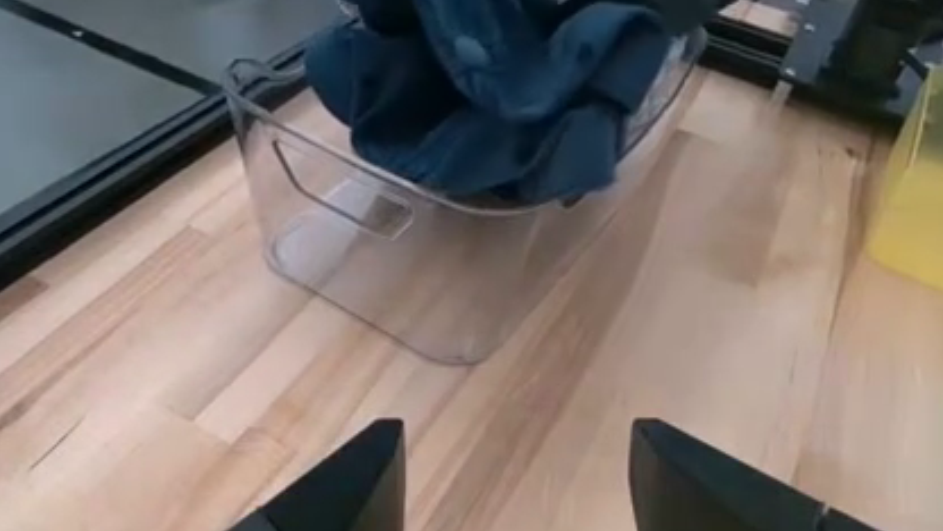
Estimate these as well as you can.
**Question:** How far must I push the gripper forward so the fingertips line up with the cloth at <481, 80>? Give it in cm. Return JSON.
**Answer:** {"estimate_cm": 24.6}

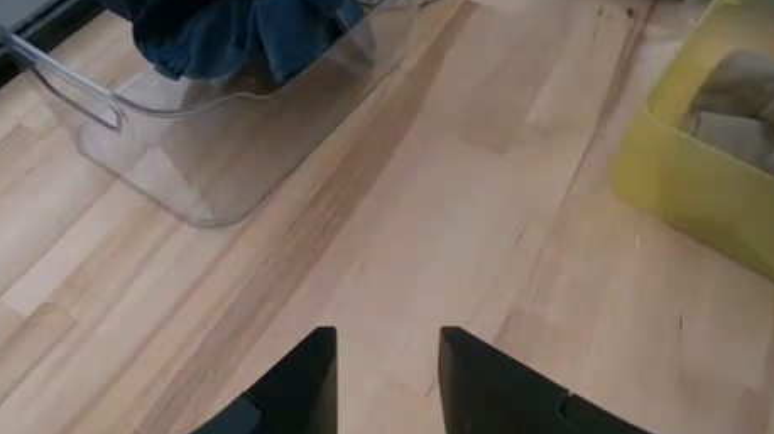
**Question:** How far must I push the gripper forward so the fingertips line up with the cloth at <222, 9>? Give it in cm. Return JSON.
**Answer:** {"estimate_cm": 23.3}

